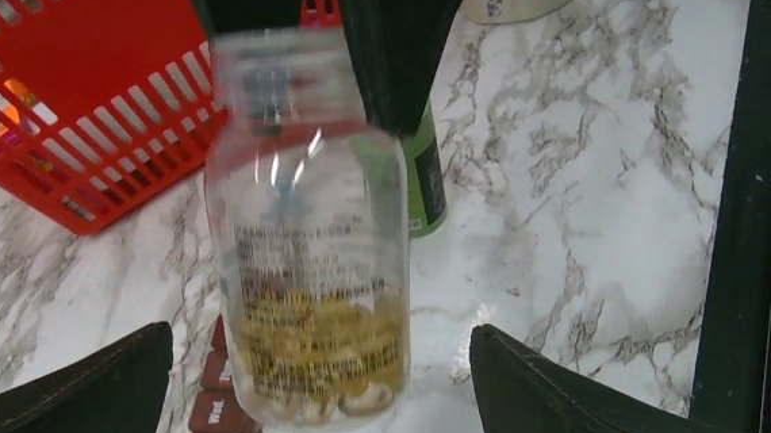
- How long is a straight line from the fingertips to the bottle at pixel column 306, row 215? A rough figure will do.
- 2 inches
